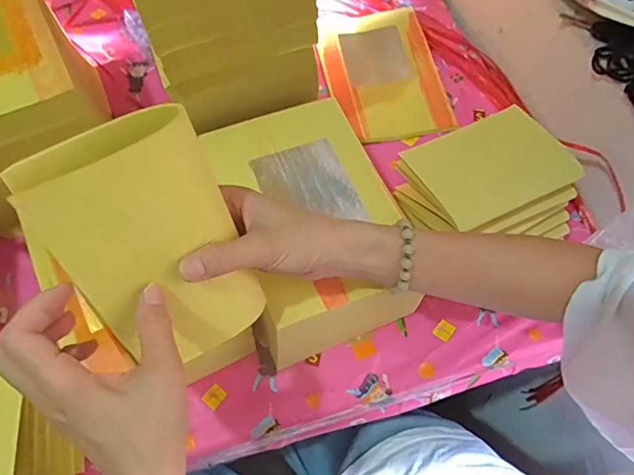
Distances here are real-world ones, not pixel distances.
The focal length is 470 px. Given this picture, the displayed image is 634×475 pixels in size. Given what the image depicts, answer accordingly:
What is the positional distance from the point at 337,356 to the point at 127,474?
0.26 meters

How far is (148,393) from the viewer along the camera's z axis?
10.19 inches

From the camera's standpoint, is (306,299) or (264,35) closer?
(306,299)

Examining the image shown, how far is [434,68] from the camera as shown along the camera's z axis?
26.51 inches

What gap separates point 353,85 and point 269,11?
24.2 centimetres

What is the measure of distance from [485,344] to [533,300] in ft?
0.45

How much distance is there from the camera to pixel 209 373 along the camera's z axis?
47.2 centimetres

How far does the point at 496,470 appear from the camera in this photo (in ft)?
1.77

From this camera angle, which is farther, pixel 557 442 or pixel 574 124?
pixel 557 442

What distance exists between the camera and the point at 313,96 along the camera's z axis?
54.3 centimetres

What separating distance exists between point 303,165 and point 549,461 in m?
0.68

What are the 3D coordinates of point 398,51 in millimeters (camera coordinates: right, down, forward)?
(117, -270, 686)

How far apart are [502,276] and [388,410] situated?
0.22m

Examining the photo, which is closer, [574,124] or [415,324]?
[415,324]

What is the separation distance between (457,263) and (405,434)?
1.049ft

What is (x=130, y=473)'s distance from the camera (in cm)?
25.1

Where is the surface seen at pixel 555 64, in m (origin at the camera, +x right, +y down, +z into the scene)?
(0.289, -0.210, 0.583)

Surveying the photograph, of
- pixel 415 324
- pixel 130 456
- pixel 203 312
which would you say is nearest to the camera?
pixel 130 456

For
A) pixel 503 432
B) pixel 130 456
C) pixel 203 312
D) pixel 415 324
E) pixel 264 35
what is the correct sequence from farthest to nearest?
pixel 503 432
pixel 415 324
pixel 264 35
pixel 203 312
pixel 130 456

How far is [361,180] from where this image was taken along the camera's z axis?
47.7 centimetres

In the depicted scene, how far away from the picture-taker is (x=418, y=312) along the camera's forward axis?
0.51 m

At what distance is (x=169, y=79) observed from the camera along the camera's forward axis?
17.99 inches

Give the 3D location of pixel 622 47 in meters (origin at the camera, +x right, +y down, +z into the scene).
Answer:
(0.316, -0.197, 0.500)
